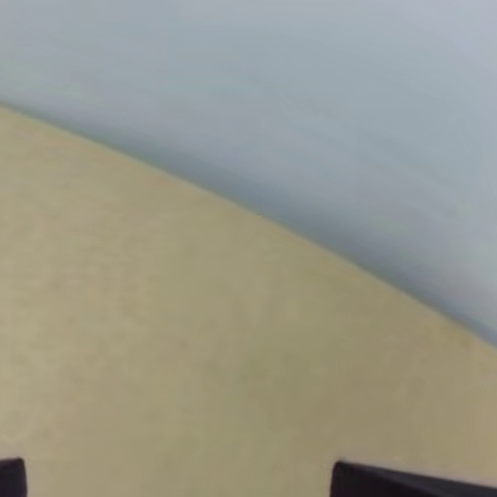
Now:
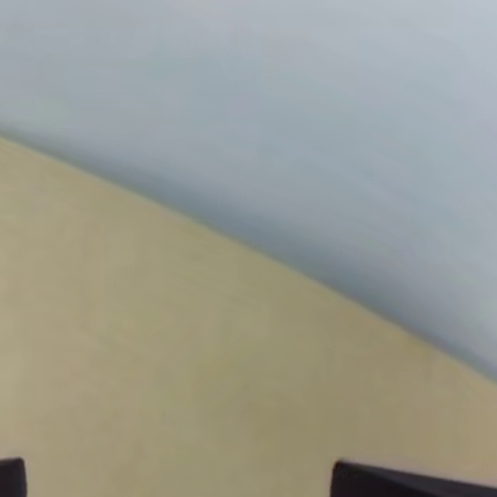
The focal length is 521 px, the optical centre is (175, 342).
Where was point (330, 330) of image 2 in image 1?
[368, 318]
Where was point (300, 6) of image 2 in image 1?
out of view
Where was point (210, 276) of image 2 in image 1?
[248, 263]
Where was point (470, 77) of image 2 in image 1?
out of view
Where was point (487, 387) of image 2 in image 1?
out of view
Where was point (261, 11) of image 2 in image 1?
out of view
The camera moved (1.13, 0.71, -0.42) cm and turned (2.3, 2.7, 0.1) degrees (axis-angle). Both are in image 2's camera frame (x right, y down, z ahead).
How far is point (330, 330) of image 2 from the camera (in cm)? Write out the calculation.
Same point in image 1: (368, 318)
Lens distortion: too large to triangulate
Depth: about 46.9 cm
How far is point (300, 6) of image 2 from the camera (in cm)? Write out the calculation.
Same point in image 1: out of view, so can't triangulate
Depth: about 28.6 cm
